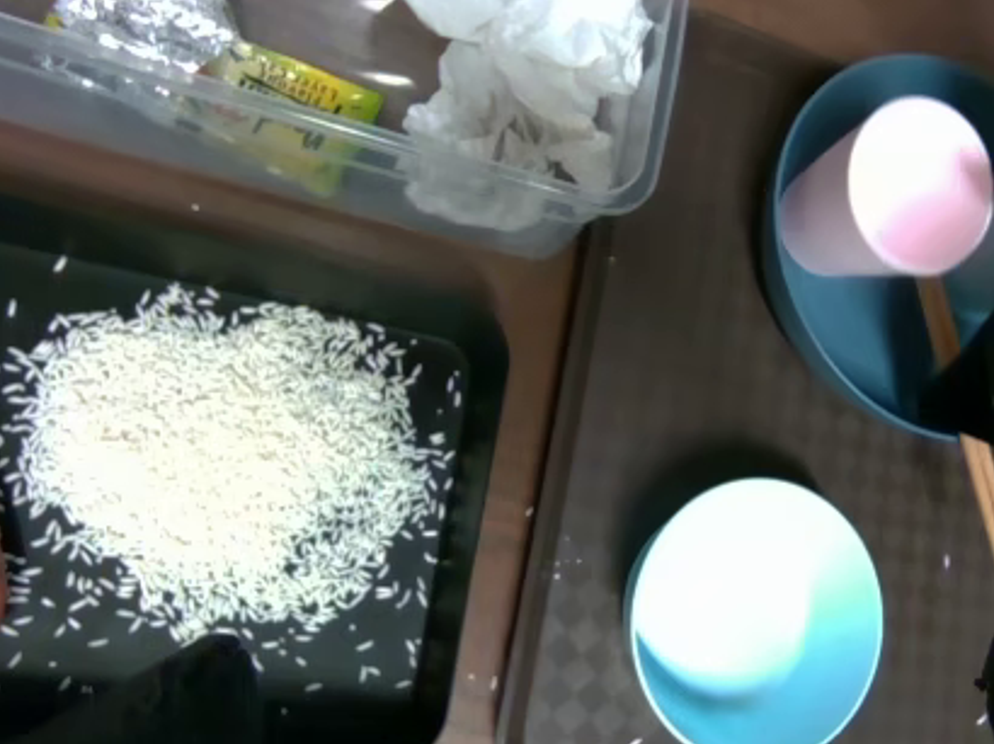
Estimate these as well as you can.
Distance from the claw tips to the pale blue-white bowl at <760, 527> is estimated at 280 mm.
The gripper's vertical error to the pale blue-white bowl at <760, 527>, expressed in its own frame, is 144 mm down.
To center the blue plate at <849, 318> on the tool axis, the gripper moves 124 mm right and 75 mm down.
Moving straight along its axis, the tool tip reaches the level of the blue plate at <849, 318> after 324 mm.
